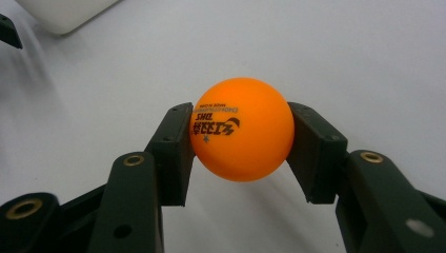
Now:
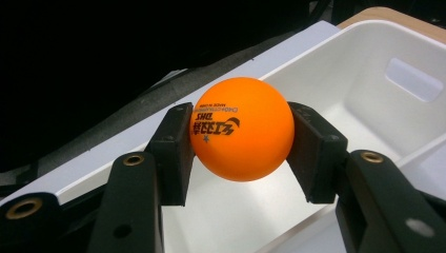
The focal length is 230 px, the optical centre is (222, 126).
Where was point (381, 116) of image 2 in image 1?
out of view
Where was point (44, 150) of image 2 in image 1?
out of view
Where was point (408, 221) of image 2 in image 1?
on the gripper
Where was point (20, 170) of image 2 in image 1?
out of view
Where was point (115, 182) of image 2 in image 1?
on the gripper
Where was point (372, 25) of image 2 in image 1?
out of view
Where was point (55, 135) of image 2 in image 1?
out of view
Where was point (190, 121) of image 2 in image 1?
on the gripper
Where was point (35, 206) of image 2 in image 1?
on the gripper
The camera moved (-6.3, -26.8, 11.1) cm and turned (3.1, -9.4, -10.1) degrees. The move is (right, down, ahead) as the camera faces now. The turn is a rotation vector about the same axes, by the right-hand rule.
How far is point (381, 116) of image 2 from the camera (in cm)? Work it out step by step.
Match in image 1: out of view, so can't triangulate
Depth: about 20.8 cm
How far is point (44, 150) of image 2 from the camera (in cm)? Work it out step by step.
Match in image 1: out of view, so can't triangulate
Depth: about 118.3 cm
